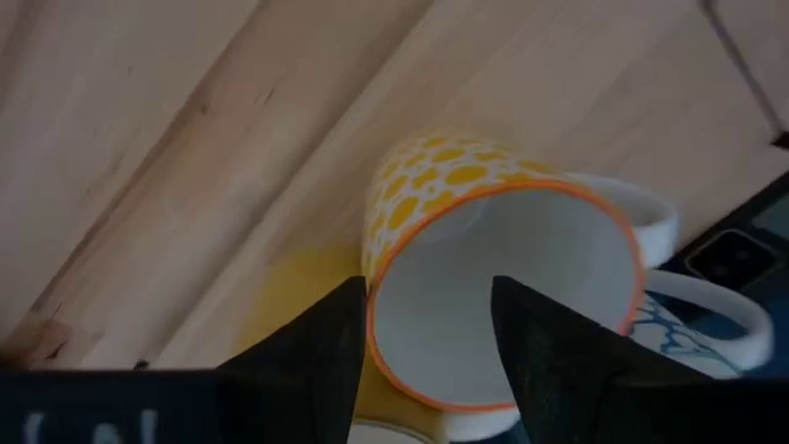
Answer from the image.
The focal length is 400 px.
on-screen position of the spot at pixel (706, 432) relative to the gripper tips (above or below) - below
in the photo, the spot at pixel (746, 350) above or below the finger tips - below
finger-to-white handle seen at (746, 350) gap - 5.6 inches
